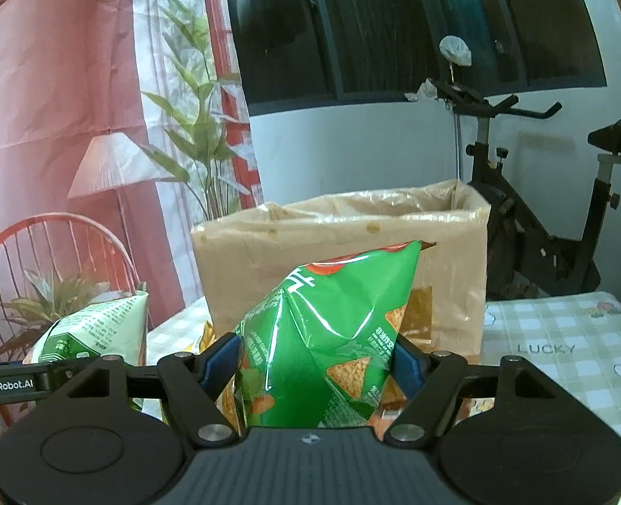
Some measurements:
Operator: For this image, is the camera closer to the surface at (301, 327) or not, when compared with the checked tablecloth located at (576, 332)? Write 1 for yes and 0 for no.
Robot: 1
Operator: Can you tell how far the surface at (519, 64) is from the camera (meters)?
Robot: around 1.165 m
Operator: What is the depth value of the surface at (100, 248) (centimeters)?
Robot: around 55.9 cm
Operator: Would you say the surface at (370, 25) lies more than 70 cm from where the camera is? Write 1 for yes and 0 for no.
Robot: 1
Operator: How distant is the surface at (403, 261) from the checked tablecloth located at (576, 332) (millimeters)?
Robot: around 433 mm
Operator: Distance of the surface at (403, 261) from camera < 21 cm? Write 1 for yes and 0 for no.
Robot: 1
